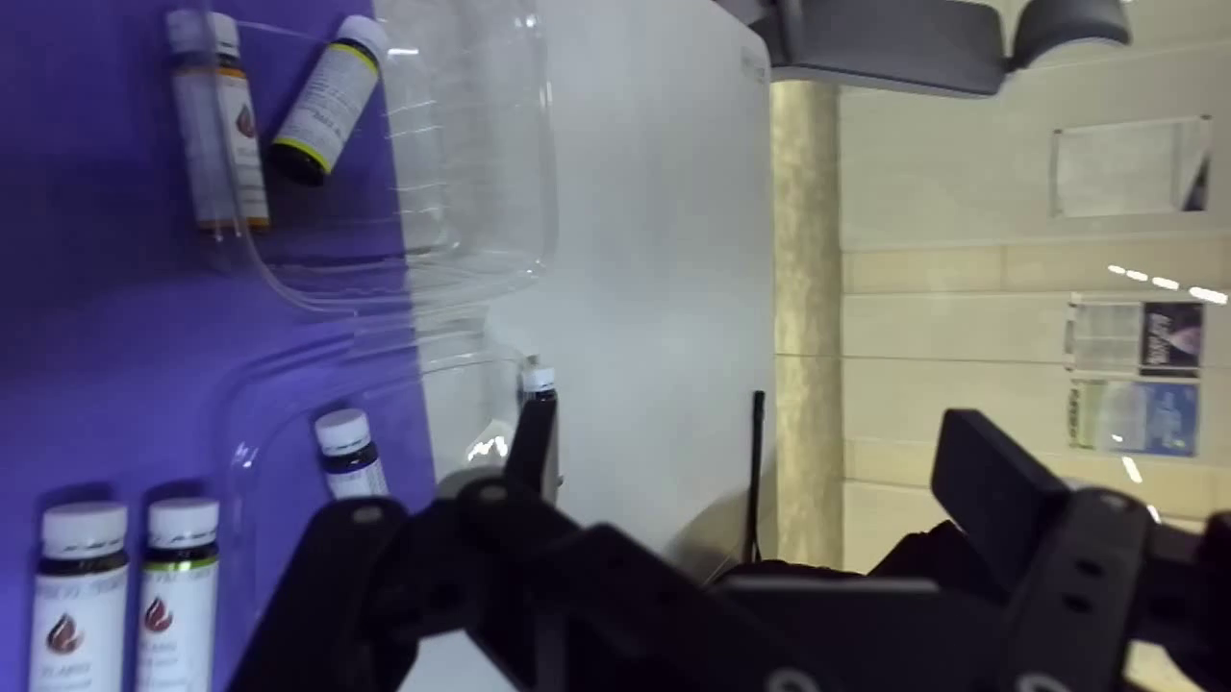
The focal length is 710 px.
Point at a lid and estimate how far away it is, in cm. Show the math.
Position in the image: (181, 515)
Edges: (183, 498), (183, 547)
Size in pixels = 547 − 498 = 49 px
True size ≈ 1.8 cm
Distance from the camera = focal length × true size ÷ size in pixels = 710 × 1.8 ÷ 49 = 26.1 cm
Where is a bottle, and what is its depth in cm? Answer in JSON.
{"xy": [83, 565], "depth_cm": 23.2}
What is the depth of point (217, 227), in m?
0.279
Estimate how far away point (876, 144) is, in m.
4.474
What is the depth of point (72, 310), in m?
0.239
